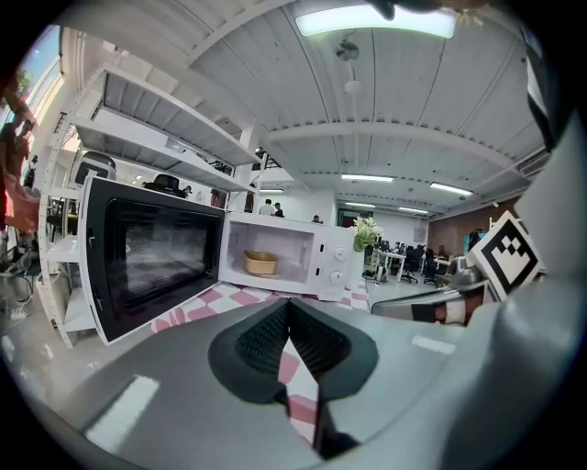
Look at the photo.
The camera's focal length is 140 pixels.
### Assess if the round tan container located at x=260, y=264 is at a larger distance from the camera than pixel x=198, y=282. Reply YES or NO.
YES

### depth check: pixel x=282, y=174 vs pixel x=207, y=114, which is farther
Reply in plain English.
I think pixel x=282, y=174.

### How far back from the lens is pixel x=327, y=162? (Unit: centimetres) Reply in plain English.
Maybe 332 centimetres.

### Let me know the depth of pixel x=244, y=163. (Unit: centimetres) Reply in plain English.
About 185 centimetres.

